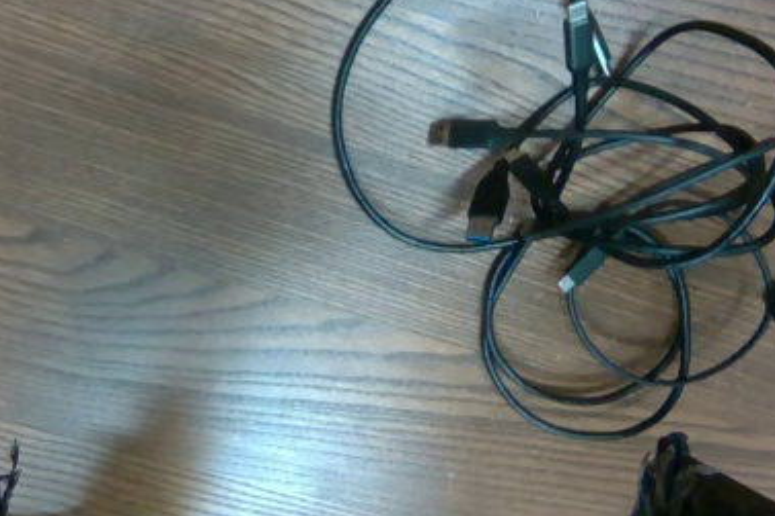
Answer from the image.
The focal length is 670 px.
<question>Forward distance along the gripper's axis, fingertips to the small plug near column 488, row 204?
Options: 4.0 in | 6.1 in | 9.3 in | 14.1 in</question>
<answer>9.3 in</answer>
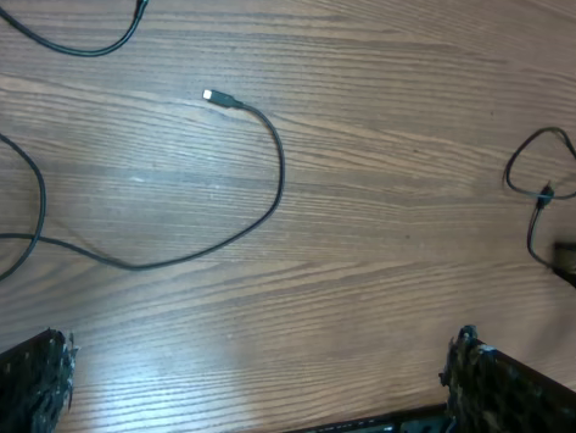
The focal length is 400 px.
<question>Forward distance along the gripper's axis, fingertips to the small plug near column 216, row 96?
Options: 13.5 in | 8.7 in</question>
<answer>13.5 in</answer>
